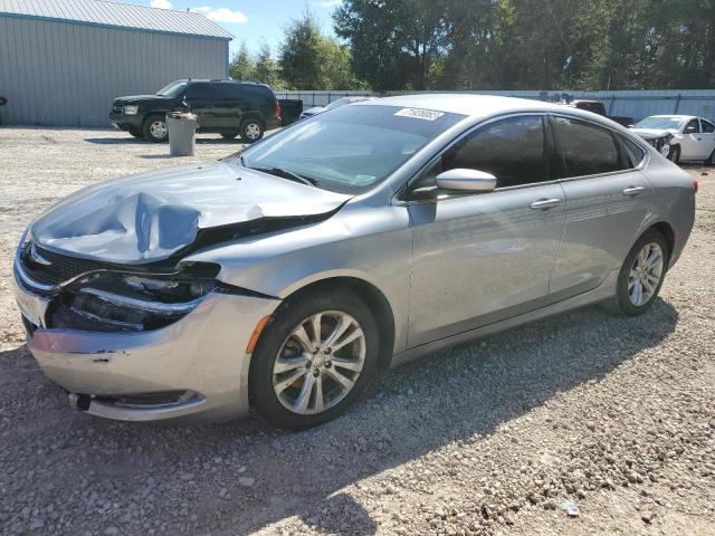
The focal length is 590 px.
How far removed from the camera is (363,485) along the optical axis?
8.56 ft

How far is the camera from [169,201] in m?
2.93

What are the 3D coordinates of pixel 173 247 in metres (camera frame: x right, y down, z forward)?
(-0.80, -0.09, 2.55)

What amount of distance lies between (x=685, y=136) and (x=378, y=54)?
2696 cm

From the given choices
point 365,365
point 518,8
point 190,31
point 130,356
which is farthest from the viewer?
point 518,8

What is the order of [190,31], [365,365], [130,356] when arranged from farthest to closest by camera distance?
1. [190,31]
2. [365,365]
3. [130,356]

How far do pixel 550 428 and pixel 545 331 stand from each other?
4.53ft

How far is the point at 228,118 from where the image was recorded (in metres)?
18.2

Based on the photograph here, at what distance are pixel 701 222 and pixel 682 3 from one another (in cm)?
2582

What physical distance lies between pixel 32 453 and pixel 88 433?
0.80 ft

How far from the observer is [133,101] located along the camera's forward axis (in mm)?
17094

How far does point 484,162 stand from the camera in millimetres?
3488

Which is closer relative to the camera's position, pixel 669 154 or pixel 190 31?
pixel 669 154

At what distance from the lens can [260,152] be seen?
400cm

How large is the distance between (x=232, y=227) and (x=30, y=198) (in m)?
6.65

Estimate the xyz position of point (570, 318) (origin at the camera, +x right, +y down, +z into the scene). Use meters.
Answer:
(1.69, 0.40, 4.68)

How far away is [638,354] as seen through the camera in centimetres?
410

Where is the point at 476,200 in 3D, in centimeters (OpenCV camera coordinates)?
(69, -39, 340)

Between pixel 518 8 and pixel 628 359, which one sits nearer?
pixel 628 359

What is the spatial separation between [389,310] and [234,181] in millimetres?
1166

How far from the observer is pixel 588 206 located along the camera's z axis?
156 inches

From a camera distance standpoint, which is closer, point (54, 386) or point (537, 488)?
point (537, 488)

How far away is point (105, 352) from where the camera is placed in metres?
2.43
